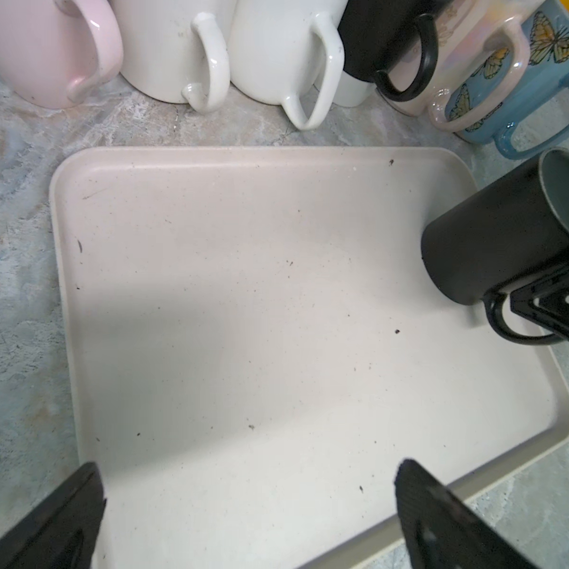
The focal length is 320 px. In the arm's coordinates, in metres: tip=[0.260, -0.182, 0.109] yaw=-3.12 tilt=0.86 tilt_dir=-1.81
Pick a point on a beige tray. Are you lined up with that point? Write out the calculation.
Beige tray: pixel (243, 295)
Spot straight below the gripper: (194, 450)
Gap right in the picture ≈ 0.029 m
Gap up in the picture ≈ 0.090 m
Picture right, in the arm's axes = (cos(yaw), sin(yaw)) = (cos(-3.12), sin(-3.12)) = (-1.000, -0.022)
Picture up, in the arm's axes = (-sin(yaw), cos(yaw)) = (0.022, -1.000)
Move = gap right · picture right + gap up · picture up = 0.029 · (-1.000, -0.022) + 0.090 · (0.022, -1.000) = (-0.027, -0.091) m
Goal = tip + move = (0.260, -0.182) + (-0.027, -0.091) = (0.233, -0.273) m
Length of the move = √((-0.027)² + (-0.091)²) = 0.095 m
Lined up (within 0.02 m)? 0.095 ≥ 0.02, so no
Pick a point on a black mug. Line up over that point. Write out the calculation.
Black mug: pixel (504, 235)
Spot straight below the gripper: (194, 450)
Gap right in the picture ≈ 0.201 m
Gap up in the picture ≈ 0.126 m
Picture right, in the arm's axes = (cos(yaw), sin(yaw)) = (cos(-3.12), sin(-3.12)) = (-1.000, -0.022)
Picture up, in the arm's axes = (-sin(yaw), cos(yaw)) = (0.022, -1.000)
Move = gap right · picture right + gap up · picture up = 0.201 · (-1.000, -0.022) + 0.126 · (0.022, -1.000) = (-0.198, -0.130) m
Goal = tip + move = (0.260, -0.182) + (-0.198, -0.130) = (0.062, -0.312) m
Length of the move = √((-0.198)² + (-0.130)²) = 0.237 m
Lined up before the move (within 0.02 m)? 0.237 ≥ 0.02, so no
